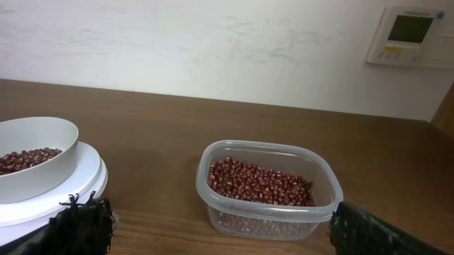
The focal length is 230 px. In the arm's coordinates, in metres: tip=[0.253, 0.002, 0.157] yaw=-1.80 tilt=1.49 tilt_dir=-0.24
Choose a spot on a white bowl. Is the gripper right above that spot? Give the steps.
White bowl: at (33, 133)
Where the gripper would land: below the image
Gap right in the image ≈ -0.249 m
Gap up in the image ≈ 0.193 m
Image right, in the arm's axes = (cos(yaw), sin(yaw)) = (cos(-1.80), sin(-1.80)) = (-0.227, -0.974)
Image up, in the arm's axes = (-sin(yaw), cos(yaw)) = (0.974, -0.227)
Move = gap right × image right + gap up × image up = -0.249 × (-0.227, -0.974) + 0.193 × (0.974, -0.227) = (0.245, 0.199) m
Goal = tip + move = (0.253, 0.002) + (0.245, 0.199) = (0.498, 0.201) m
Distance to move = √(0.245² + 0.199²) = 0.316 m
Lined up (within 0.02 m)? 0.316 ≥ 0.02, so no
